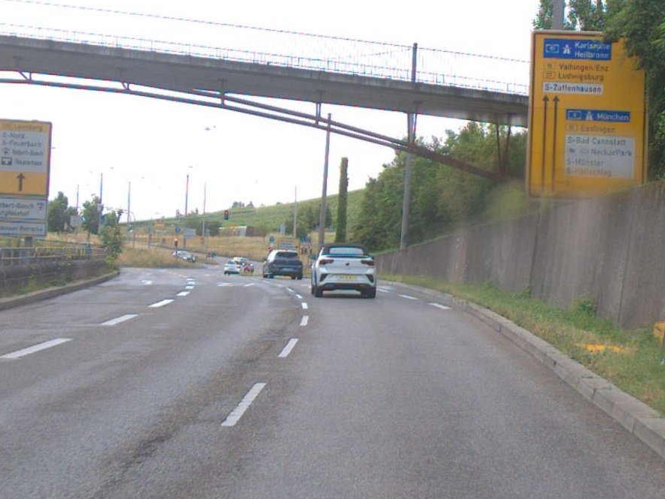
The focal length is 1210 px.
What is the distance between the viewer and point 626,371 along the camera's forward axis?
12596 mm

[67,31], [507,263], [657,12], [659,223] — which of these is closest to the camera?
[659,223]

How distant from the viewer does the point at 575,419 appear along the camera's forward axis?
10.9 m

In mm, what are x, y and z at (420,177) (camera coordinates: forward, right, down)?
(64255, 4685, -3660)

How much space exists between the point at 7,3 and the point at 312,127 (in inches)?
445

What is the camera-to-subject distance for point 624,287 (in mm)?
18658

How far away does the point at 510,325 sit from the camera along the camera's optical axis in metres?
21.4

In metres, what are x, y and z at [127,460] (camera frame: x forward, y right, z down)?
(8.60, -1.42, 1.40)

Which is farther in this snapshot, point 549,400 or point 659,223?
point 659,223

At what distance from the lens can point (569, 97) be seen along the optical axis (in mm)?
27137

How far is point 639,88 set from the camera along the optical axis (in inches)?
1063

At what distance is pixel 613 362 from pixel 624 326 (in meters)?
5.01

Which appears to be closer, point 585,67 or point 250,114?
point 585,67

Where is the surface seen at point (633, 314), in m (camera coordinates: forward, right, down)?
(17.77, 4.49, 0.92)

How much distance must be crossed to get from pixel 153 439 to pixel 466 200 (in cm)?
4404

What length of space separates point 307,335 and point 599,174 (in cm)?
982

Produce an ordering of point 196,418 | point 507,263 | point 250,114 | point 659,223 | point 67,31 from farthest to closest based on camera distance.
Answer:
point 250,114
point 67,31
point 507,263
point 659,223
point 196,418

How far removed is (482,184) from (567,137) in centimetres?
2641

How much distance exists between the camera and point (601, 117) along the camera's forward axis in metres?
27.0

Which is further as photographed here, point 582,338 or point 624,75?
point 624,75

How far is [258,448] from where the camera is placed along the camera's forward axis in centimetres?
918

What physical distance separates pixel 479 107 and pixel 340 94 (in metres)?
4.98

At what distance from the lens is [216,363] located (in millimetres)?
15541
